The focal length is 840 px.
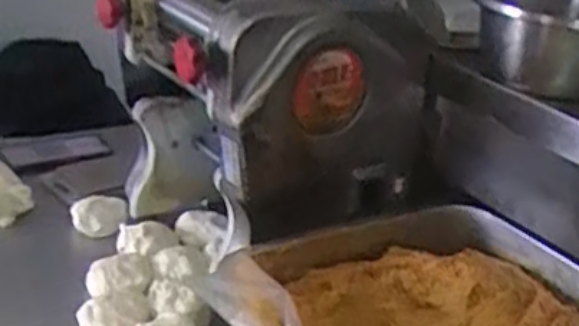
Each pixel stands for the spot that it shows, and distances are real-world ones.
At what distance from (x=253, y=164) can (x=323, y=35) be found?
6.09 inches

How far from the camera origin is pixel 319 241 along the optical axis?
2.804 feet

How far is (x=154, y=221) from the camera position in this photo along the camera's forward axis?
1097 mm

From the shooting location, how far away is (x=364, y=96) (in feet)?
3.070

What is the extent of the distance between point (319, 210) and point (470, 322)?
0.778 ft

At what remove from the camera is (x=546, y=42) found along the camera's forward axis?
87.2cm

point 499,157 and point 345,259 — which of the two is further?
point 499,157

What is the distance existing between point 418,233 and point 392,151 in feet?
0.409

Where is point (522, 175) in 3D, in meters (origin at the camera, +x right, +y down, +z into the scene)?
(0.360, 0.020, 1.278)

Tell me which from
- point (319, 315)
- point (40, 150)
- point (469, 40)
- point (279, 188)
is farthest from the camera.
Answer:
point (40, 150)

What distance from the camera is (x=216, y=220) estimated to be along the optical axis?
1126mm

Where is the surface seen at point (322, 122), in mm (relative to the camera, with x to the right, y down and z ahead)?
(36, -44, 915)

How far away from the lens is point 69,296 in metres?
1.274

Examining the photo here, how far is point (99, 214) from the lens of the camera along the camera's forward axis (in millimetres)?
1159

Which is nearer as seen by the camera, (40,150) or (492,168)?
(492,168)

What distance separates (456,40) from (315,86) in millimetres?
287

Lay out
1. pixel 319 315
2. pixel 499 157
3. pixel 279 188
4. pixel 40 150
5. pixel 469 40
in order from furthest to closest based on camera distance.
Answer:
1. pixel 40 150
2. pixel 499 157
3. pixel 469 40
4. pixel 279 188
5. pixel 319 315

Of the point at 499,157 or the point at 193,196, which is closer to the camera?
the point at 193,196

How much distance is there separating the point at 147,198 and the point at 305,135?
14.97 inches

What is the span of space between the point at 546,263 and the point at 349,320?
22.7 cm

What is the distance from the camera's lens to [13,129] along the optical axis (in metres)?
1.576

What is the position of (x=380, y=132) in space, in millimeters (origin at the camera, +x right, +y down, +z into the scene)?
(107, -36, 982)

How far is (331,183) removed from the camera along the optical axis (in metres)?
0.974
